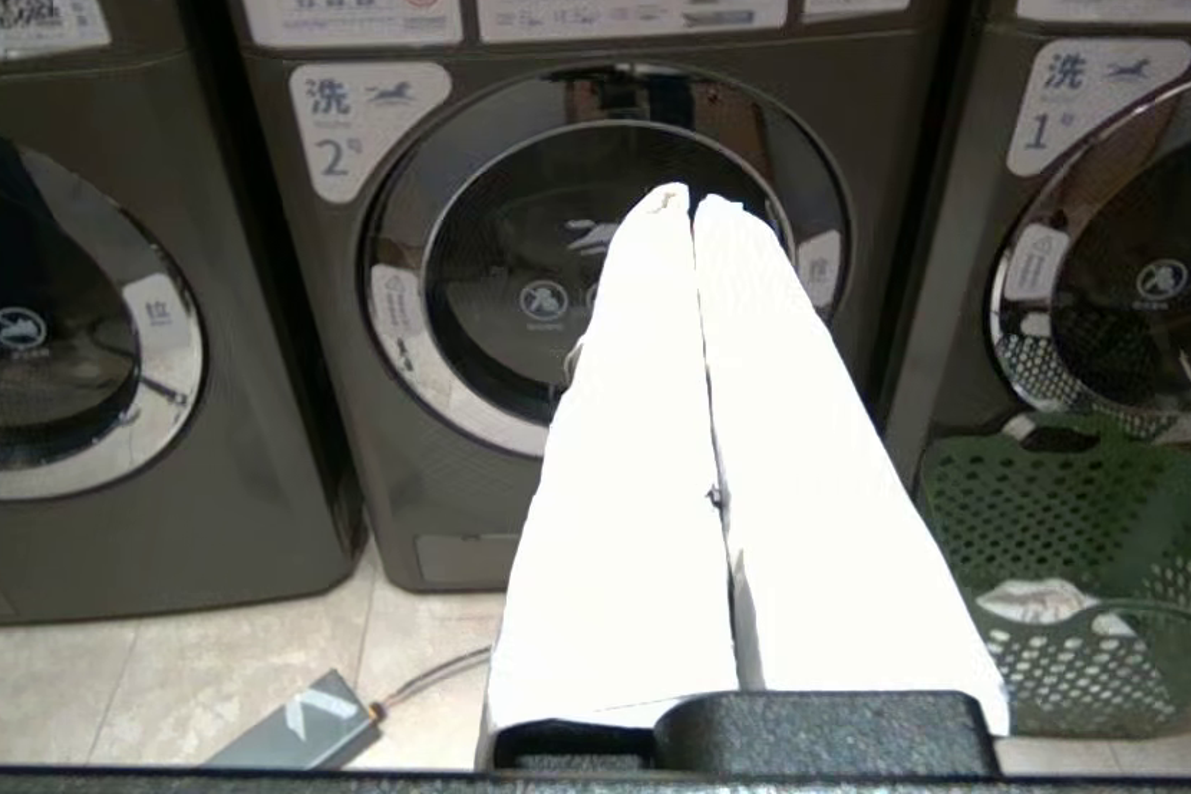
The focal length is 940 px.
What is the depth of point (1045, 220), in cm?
100.6
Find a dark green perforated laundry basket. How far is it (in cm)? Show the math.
Position in the image: (1059, 501)
Edges: (1051, 415), (1179, 727)
Apparent size = sqrt((1179 - 1051)^2 + (727 - 415)^2) = 337 px
Actual size: about 42.2 cm
Distance from the camera = focal length * actual size / apparent size = 940 * 42.2 / 337 = 117.7 cm
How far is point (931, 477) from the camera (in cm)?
124.7
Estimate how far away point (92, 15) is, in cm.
82.3
